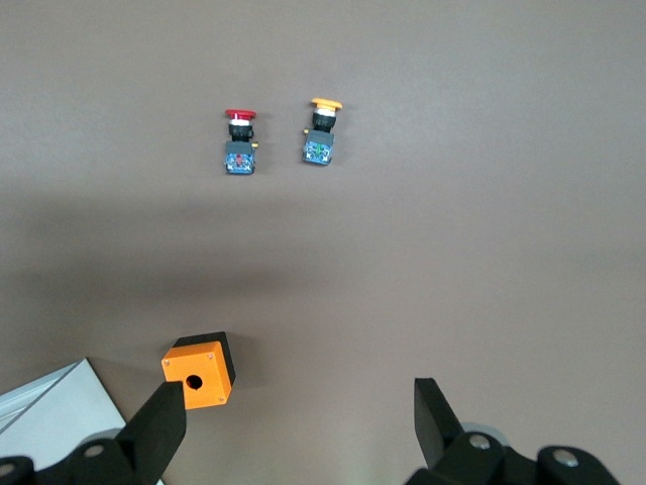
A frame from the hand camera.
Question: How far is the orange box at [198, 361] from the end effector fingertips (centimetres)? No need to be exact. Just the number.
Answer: 39

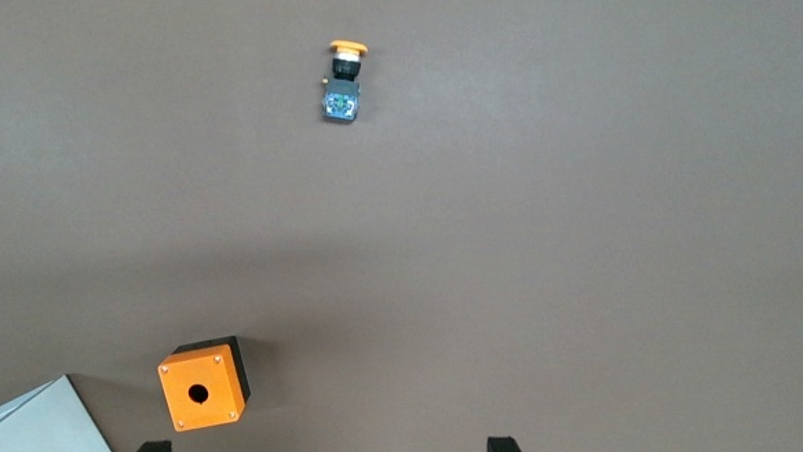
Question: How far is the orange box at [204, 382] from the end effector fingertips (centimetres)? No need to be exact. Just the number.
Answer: 44

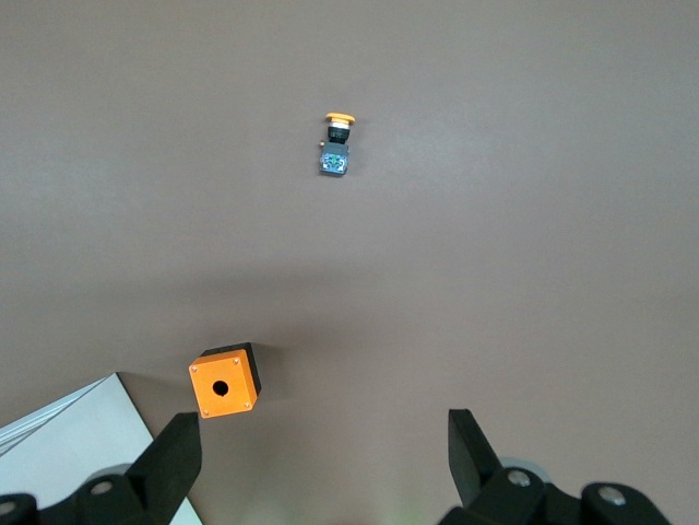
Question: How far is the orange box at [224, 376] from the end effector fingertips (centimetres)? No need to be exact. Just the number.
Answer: 45

